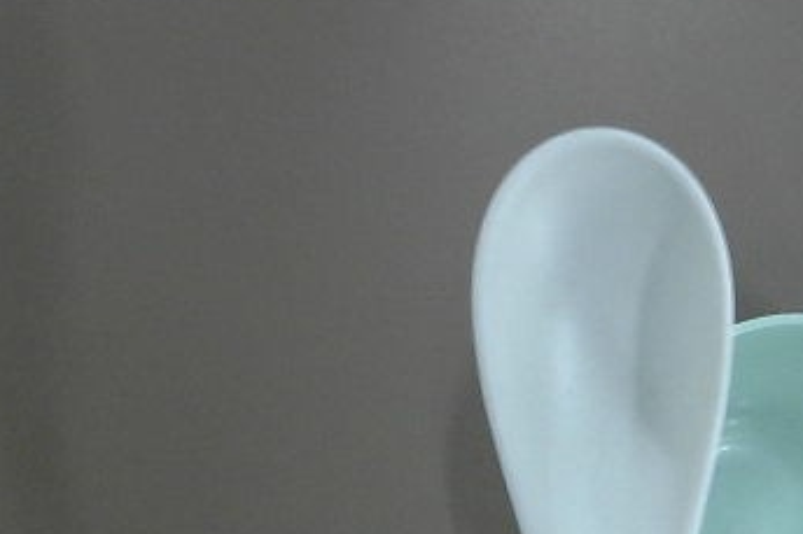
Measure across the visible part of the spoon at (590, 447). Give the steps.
Actual size ≈ 3.5 cm
Opposite edges: (496, 447), (715, 447)
Size in pixels = 715 - 496 = 219 px
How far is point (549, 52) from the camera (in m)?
0.384
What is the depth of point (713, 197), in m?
0.385
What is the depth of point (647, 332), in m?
0.180
